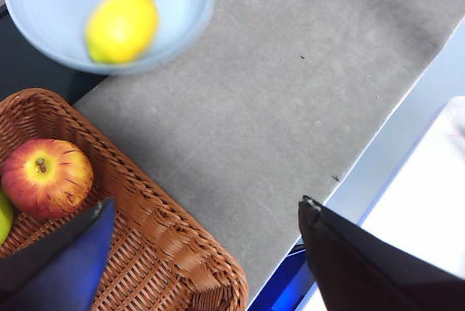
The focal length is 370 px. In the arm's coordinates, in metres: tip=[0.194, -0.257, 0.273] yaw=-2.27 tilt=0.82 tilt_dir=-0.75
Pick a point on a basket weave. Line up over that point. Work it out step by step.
Basket weave: at (171, 278)
Spot straight below the gripper: (194, 279)
Offset right in the image: about -0.022 m
Offset up in the image: about 0.003 m
Image right, in the arm's axes = (cos(yaw), sin(yaw)) = (cos(-2.27), sin(-2.27)) = (-0.644, -0.765)
Image up, in the arm's axes = (-sin(yaw), cos(yaw)) = (0.765, -0.644)
Move = offset right * image right + offset up * image up = -0.022 * (-0.644, -0.765) + 0.003 * (0.765, -0.644) = (0.016, 0.015) m
Target = tip + move = (0.194, -0.257) + (0.016, 0.015) = (0.210, -0.242) m
Length of the move = sqrt(0.016^2 + 0.015^2) = 0.022 m
Already lined up (within 0.02 m)? 0.022 >= 0.02, so no
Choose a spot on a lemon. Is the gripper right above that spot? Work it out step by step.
Lemon: at (122, 25)
Spot straight below the gripper: (194, 279)
Offset right in the image: about -0.079 m
Offset up in the image: about 0.240 m
Image right, in the arm's axes = (cos(yaw), sin(yaw)) = (cos(-2.27), sin(-2.27)) = (-0.644, -0.765)
Image up, in the arm's axes = (-sin(yaw), cos(yaw)) = (0.765, -0.644)
Move = offset right * image right + offset up * image up = -0.079 * (-0.644, -0.765) + 0.240 * (0.765, -0.644) = (0.234, -0.094) m
Target = tip + move = (0.194, -0.257) + (0.234, -0.094) = (0.428, -0.351) m
Length of the move = sqrt(0.234^2 + (-0.094)^2) = 0.252 m
Lined up (within 0.02 m)? 0.252 >= 0.02, so no
